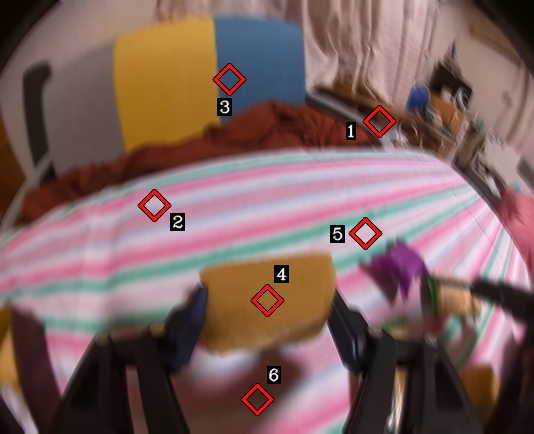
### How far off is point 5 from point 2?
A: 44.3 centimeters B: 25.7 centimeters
B

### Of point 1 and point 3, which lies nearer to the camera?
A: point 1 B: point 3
B

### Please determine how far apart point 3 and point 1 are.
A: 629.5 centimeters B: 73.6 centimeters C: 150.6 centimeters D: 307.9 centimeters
B

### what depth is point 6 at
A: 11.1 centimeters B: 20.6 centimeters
A

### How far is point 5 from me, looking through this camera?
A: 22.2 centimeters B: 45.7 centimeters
A

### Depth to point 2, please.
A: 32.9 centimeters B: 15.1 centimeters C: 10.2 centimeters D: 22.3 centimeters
D

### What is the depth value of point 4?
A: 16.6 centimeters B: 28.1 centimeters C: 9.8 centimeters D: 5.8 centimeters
C

